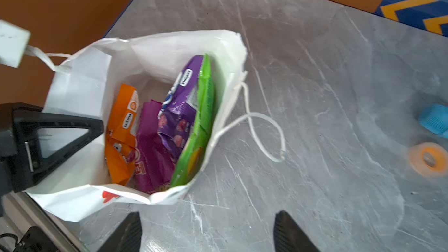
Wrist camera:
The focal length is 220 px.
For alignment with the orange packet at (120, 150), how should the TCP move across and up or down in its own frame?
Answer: 113 millimetres to the left; 103 millimetres down
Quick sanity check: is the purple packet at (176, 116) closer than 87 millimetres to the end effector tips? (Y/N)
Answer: N
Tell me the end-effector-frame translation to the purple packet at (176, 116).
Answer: 34 millimetres to the left; 50 millimetres down; 165 millimetres forward
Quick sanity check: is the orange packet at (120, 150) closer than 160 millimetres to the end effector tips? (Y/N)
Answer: N
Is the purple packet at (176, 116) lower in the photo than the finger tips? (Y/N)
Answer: N
